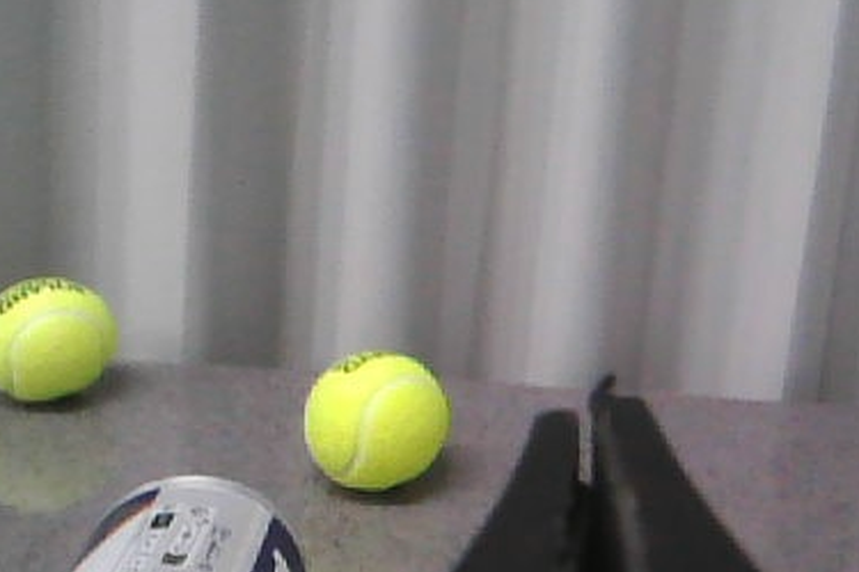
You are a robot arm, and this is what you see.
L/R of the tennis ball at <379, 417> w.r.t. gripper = Left.
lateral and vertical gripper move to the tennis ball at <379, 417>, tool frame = Left 9.6 cm, then down 21.9 cm.
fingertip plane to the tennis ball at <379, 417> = 35.8 cm.
